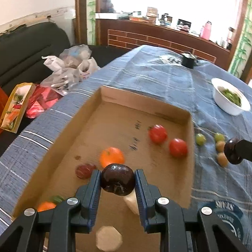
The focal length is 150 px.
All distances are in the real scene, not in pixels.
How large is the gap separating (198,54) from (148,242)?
4.156ft

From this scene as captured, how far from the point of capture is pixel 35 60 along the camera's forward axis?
874 millimetres

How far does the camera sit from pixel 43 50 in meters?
0.923

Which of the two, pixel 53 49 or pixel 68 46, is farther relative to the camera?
pixel 68 46

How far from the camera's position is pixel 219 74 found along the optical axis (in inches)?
21.12

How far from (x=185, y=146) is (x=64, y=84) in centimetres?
73.8

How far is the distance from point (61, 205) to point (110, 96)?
0.275m

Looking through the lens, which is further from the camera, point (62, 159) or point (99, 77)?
point (99, 77)

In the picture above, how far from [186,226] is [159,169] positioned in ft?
0.548

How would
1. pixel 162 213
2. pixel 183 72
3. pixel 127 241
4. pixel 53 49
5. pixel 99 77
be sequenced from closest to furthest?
pixel 162 213 → pixel 127 241 → pixel 99 77 → pixel 183 72 → pixel 53 49

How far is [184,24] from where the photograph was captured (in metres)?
0.953

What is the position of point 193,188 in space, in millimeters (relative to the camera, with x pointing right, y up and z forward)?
(114, -102, 208)

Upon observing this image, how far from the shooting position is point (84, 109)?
0.886 ft

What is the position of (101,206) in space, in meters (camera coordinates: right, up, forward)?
(-0.033, -0.111, 0.179)

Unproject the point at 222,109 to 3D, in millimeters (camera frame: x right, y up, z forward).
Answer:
(295, 54, 375)

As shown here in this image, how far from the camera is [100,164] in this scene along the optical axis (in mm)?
224

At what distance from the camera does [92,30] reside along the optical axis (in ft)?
4.425

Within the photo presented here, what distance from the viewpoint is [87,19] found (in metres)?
1.245

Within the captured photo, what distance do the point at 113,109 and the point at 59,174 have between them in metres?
0.174

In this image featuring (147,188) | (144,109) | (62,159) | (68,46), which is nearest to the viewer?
(147,188)

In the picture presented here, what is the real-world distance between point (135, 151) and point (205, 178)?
138 mm

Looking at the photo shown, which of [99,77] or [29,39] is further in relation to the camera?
[29,39]

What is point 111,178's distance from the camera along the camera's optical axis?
107 mm
